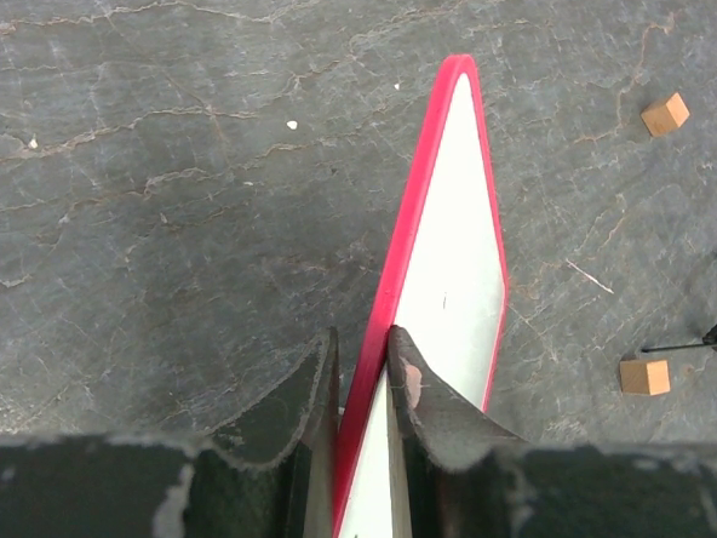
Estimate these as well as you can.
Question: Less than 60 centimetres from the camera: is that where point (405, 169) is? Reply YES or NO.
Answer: YES

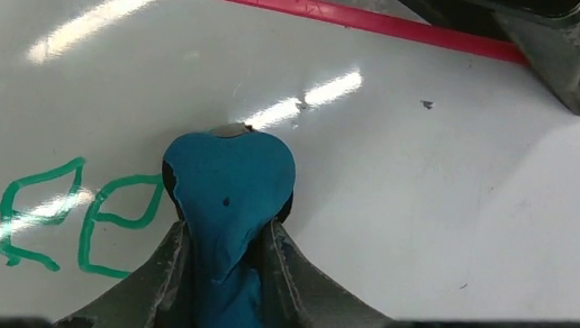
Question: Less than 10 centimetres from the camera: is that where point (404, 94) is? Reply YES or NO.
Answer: NO

